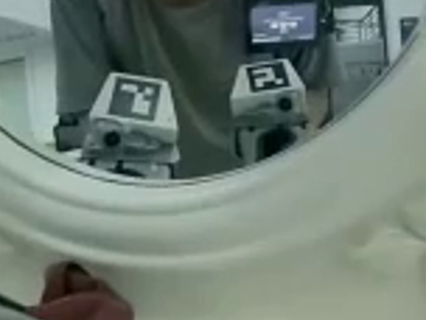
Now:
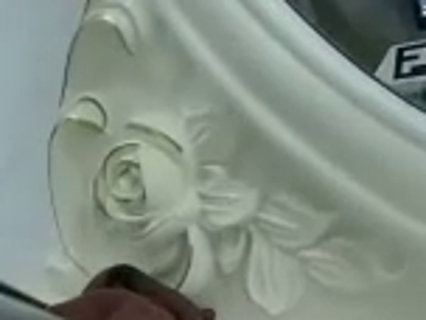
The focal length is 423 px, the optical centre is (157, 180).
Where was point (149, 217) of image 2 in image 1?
out of view
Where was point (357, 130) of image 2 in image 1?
out of view
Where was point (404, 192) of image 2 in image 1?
out of view
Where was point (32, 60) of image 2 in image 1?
out of view
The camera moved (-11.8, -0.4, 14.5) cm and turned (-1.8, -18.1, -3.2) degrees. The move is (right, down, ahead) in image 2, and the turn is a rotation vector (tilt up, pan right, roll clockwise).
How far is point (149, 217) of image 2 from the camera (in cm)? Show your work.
Same point in image 1: out of view, so can't triangulate
Estimated depth ≈ 22.7 cm
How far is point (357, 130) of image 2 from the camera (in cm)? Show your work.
Same point in image 1: out of view, so can't triangulate
Estimated depth ≈ 16.2 cm
